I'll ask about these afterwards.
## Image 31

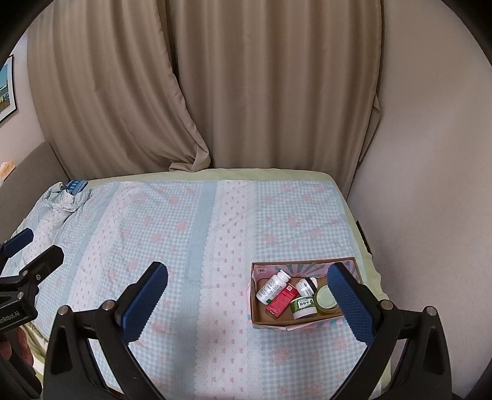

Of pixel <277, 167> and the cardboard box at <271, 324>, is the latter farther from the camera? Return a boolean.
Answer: false
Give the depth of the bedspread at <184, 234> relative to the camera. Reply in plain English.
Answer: 27.6 inches.
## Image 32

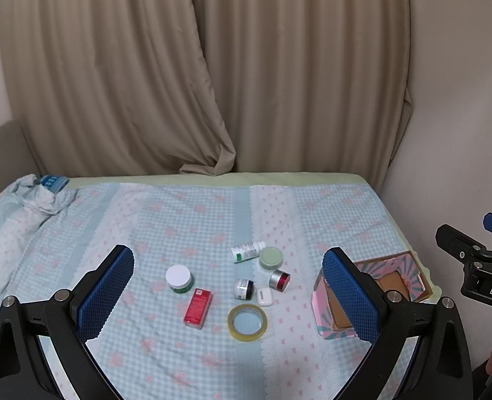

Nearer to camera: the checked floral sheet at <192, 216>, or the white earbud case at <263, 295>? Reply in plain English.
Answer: The closer one is the white earbud case.
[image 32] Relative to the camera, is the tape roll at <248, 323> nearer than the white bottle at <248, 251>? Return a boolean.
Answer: true
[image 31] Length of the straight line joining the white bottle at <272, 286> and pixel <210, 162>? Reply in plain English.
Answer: Roughly 31.1 inches in a straight line.
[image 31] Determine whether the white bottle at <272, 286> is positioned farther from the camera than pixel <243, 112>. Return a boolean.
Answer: false
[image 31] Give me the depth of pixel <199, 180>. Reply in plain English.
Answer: 36.2 inches.
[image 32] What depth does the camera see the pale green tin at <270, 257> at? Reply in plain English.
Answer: Its depth is about 25.6 inches.
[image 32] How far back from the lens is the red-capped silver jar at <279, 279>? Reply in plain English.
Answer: I'd say 22.9 inches.
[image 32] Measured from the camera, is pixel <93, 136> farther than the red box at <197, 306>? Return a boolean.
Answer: true
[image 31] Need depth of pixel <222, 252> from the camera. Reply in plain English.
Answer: Roughly 25.4 inches.
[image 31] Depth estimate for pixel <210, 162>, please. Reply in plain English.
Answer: Approximately 41.1 inches.
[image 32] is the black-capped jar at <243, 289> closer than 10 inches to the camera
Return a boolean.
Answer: false
